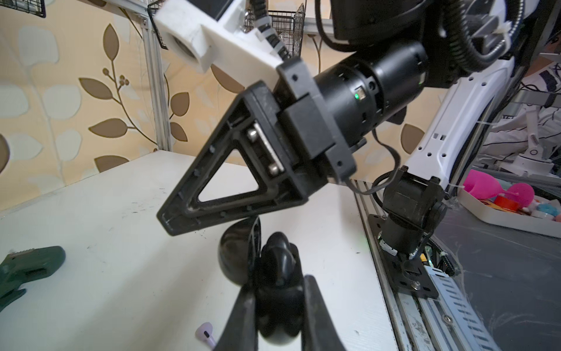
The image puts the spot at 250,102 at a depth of 3.9 inches.
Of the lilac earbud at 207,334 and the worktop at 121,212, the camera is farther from the worktop.
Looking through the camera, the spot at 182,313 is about 9.9 inches away.
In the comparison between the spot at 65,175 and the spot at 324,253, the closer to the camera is the spot at 324,253.
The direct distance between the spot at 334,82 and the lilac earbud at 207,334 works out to 10.7 inches.
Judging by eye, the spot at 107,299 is 10.0 inches from the camera.
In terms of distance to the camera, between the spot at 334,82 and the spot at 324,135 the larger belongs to the spot at 334,82.
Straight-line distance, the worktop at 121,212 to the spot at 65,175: 9.2 inches.
